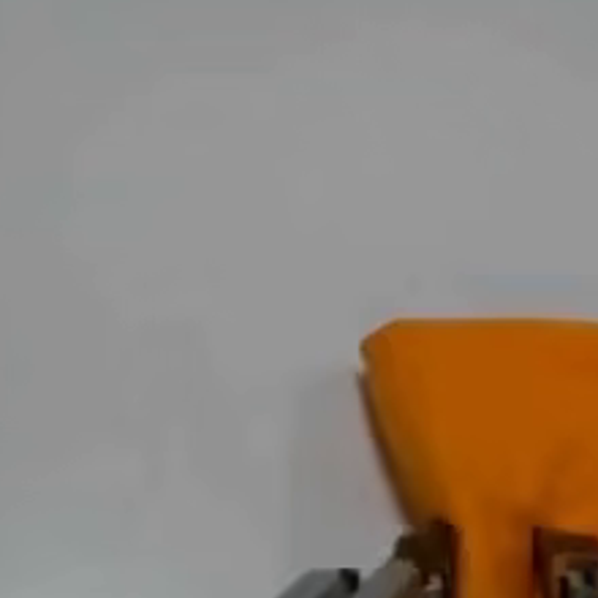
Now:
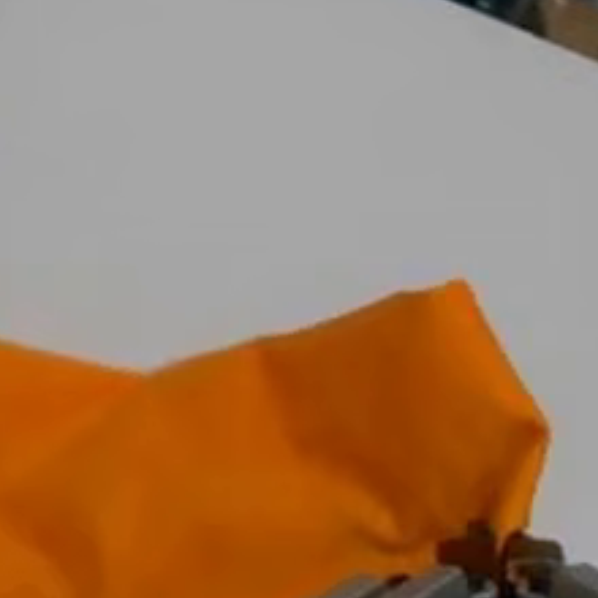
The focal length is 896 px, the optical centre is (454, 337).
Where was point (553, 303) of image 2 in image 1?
out of view
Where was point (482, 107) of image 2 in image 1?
out of view
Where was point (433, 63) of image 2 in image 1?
out of view
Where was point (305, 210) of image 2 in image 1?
out of view
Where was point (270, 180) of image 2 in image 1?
out of view
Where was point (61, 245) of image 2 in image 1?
out of view
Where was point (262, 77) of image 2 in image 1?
out of view
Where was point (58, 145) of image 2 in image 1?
out of view
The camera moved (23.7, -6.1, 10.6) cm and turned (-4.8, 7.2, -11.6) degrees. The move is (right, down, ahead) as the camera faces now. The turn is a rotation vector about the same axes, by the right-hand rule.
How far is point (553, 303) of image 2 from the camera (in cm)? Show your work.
Match in image 1: out of view, so can't triangulate
Estimated depth ≈ 45.1 cm
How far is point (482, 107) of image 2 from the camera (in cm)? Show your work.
Match in image 1: out of view, so can't triangulate
Estimated depth ≈ 51.1 cm
